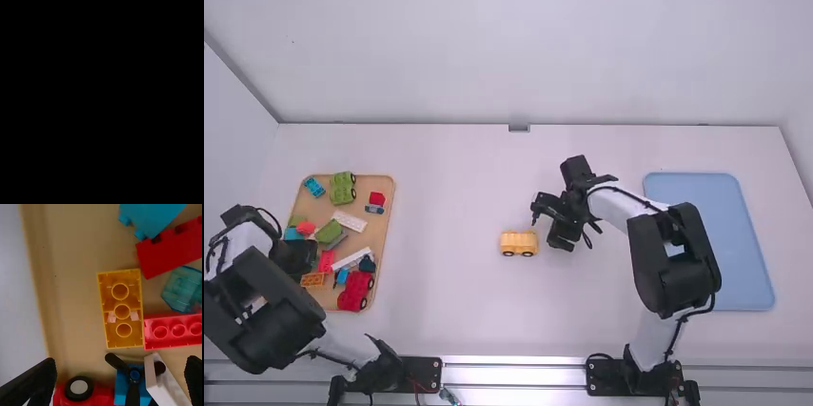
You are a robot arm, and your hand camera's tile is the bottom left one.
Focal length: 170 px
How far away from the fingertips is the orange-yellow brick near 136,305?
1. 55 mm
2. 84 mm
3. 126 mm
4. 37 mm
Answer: 1.
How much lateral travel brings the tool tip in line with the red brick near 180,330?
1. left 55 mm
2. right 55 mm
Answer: 2.
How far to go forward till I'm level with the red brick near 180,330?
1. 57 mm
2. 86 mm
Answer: 1.
